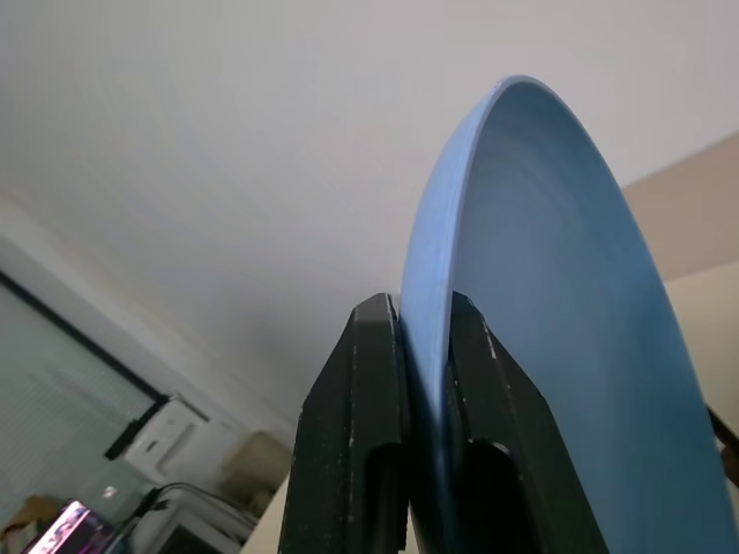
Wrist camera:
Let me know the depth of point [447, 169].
9.1 centimeters
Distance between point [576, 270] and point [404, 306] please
13.6 centimeters
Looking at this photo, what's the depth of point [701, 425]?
19.0 centimeters
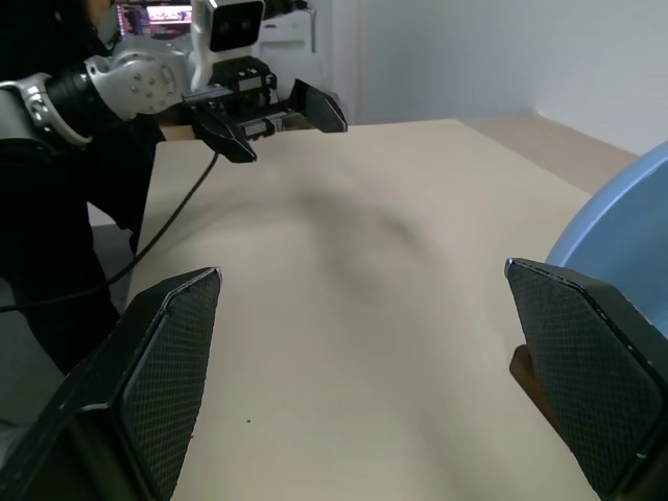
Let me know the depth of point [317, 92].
33.8 centimeters
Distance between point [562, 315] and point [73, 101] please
41.7 centimeters
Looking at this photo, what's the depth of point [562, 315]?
7.9 centimeters
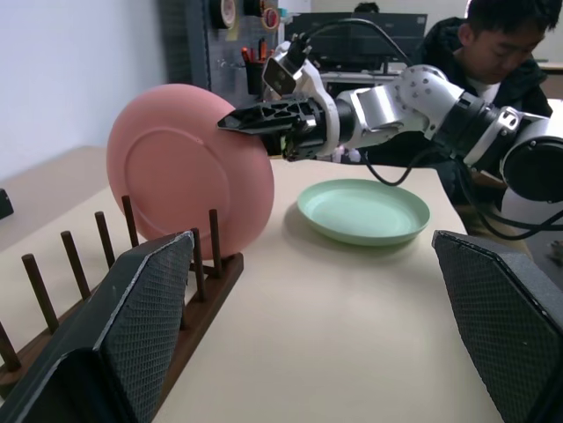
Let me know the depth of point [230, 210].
34.3 centimeters
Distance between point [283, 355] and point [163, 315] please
24.2 centimeters
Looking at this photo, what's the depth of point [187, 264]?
9.9 centimeters
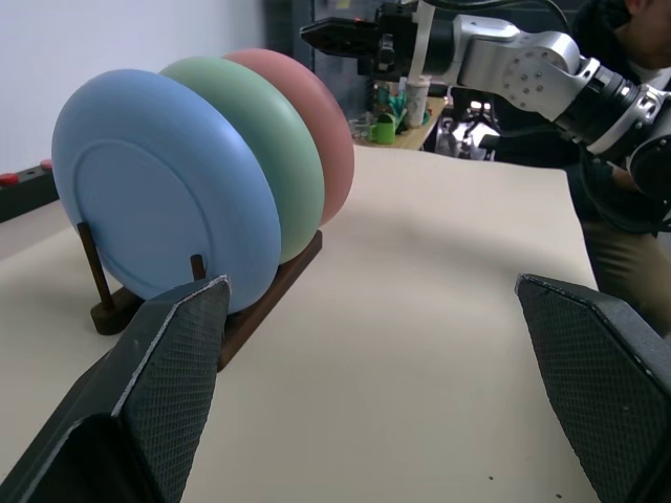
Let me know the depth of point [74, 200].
28.3 centimeters
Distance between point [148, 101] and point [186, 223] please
7.3 centimeters
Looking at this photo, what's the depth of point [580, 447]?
7.6 centimeters
